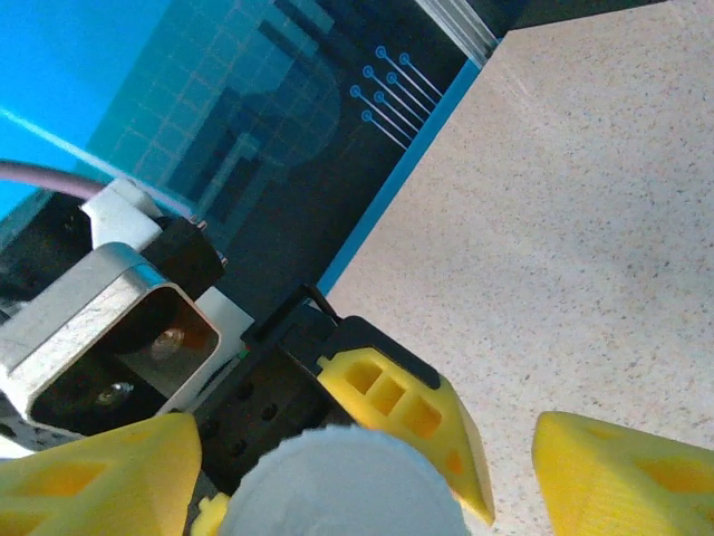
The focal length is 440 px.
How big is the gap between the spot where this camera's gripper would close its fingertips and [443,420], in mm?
41

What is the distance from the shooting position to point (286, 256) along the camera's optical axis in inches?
30.09

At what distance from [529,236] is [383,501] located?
432 mm

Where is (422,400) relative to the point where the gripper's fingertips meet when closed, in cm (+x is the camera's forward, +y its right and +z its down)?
(3.9, 1.8, 0.4)

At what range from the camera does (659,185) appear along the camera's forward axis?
36.9 centimetres

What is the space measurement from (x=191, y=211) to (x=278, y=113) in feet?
0.67

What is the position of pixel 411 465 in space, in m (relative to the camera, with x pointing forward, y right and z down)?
(0.069, 0.008, 0.031)

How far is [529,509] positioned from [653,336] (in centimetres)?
15.9

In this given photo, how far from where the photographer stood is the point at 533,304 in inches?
16.23

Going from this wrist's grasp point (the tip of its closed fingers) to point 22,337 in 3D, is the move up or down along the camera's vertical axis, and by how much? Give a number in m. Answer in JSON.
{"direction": "up", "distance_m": 0.020}

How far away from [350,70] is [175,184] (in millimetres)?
327

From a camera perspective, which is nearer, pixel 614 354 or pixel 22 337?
pixel 22 337

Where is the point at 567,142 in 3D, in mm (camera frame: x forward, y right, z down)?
(475, 228, -142)

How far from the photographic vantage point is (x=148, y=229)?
124 mm

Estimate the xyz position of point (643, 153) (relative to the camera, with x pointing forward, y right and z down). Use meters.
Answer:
(0.395, 0.260, -0.109)

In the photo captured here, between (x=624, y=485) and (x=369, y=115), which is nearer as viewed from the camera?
(x=624, y=485)

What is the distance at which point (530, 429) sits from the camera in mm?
358

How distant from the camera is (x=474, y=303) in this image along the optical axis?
47.1 centimetres

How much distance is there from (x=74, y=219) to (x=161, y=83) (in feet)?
1.80

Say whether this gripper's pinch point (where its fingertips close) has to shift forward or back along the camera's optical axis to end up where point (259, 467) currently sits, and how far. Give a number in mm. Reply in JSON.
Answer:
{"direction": "back", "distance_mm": 21}

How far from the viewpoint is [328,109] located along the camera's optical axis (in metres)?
0.70

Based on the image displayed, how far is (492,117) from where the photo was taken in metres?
0.61

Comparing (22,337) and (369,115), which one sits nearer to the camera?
(22,337)

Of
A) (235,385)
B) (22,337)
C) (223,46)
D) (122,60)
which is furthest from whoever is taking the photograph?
(223,46)

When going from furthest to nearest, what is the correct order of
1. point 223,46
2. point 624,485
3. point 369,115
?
point 369,115 → point 223,46 → point 624,485

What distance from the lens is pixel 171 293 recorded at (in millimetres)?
107

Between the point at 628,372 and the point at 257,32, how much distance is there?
62.7 cm
